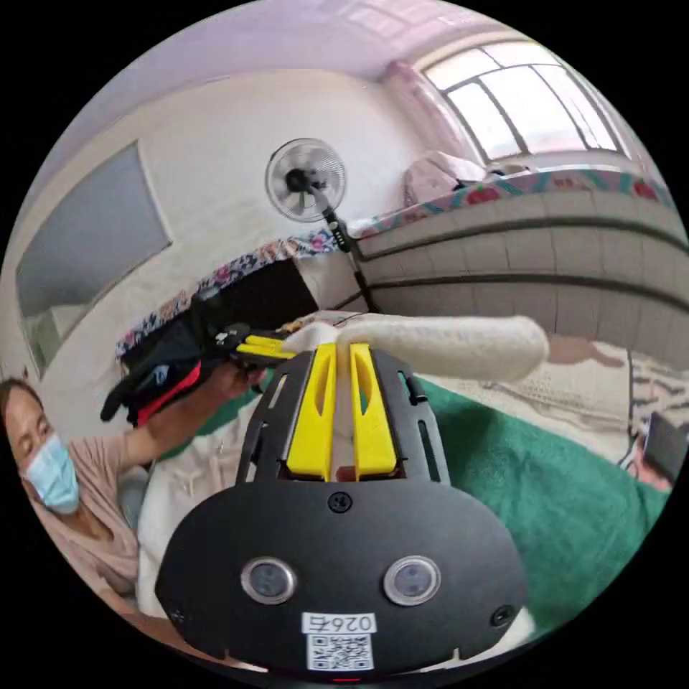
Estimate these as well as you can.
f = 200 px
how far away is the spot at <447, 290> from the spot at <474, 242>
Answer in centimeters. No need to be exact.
31 centimeters

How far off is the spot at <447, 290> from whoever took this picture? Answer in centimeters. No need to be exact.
101 centimeters

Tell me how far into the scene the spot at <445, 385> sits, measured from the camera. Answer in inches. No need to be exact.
12 inches

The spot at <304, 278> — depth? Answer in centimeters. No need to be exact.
127 centimeters

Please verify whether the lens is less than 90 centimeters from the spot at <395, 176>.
No

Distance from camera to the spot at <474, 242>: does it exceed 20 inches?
Yes

